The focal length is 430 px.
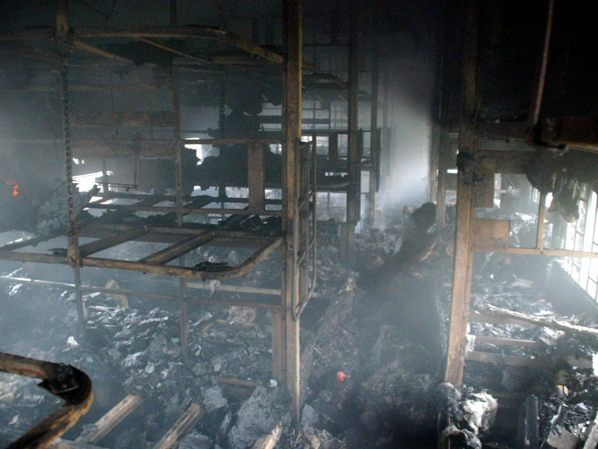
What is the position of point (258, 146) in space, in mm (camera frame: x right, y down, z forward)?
(-470, -910, 5004)

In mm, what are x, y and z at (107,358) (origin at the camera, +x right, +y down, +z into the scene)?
(-2726, 1905, 6141)

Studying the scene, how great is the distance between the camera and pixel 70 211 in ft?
12.5

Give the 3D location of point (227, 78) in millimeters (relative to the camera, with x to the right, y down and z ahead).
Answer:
(-1223, -2510, 7403)

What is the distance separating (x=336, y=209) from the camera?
17728mm

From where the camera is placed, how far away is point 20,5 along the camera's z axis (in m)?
7.71

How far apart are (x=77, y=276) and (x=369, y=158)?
8.81m

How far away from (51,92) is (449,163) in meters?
8.27

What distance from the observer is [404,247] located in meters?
9.57

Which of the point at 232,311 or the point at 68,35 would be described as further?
the point at 232,311

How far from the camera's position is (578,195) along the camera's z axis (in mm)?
4485

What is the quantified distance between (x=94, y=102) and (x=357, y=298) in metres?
6.97

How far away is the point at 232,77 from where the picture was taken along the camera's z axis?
7.21 metres

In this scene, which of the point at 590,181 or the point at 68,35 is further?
the point at 590,181

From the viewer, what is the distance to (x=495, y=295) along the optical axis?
9.15 metres

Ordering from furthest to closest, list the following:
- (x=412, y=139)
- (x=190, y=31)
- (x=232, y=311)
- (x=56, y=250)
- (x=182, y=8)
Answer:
(x=412, y=139)
(x=182, y=8)
(x=232, y=311)
(x=56, y=250)
(x=190, y=31)

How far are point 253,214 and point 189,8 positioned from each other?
660cm

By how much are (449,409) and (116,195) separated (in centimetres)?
552

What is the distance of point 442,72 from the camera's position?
10.0 meters

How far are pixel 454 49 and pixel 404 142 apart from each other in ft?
49.2

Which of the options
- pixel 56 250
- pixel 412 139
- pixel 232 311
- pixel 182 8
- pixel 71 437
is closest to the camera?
pixel 56 250

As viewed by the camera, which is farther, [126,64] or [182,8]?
[182,8]

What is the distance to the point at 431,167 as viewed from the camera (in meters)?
13.8
